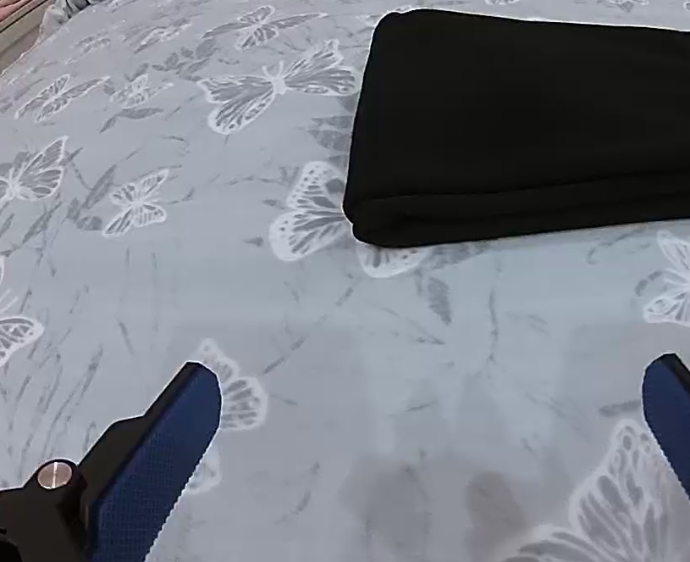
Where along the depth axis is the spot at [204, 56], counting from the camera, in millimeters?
533 mm from the camera.
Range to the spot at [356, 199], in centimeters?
Estimated at 27.7 cm.
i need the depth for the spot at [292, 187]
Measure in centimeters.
About 33.6 cm from the camera.
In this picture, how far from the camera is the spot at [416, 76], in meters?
The spot at [416, 76] sits about 0.328 m away.
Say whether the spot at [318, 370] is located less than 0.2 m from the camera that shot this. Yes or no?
No.
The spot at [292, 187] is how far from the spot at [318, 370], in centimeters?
Estimated: 14.2 cm.
